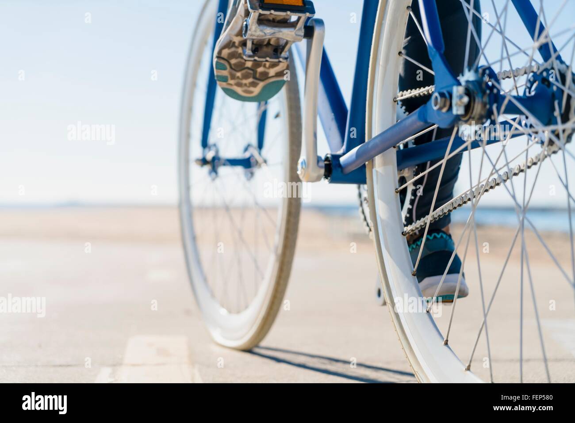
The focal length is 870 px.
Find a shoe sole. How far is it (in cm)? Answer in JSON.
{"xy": [444, 288], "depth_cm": 123.0}
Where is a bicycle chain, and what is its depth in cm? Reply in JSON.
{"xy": [466, 196], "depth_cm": 115.6}
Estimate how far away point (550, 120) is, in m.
1.02
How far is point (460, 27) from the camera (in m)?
1.30
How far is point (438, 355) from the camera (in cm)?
114.5
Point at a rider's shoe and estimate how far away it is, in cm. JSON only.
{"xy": [438, 266], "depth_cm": 125.8}
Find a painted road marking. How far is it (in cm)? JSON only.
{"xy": [153, 361], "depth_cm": 156.7}
